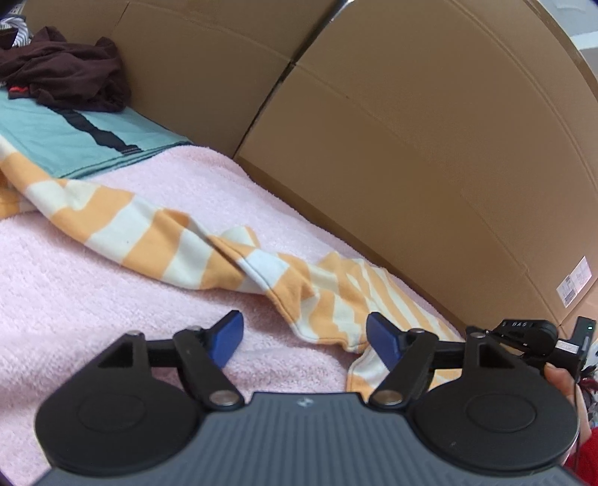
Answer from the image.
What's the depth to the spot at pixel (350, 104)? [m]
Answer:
~0.300 m
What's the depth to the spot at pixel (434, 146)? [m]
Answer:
~0.306 m
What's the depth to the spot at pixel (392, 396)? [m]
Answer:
~0.061 m
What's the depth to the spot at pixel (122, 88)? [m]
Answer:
~0.302 m
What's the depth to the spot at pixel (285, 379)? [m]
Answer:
~0.148 m
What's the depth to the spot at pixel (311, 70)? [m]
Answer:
~0.286 m
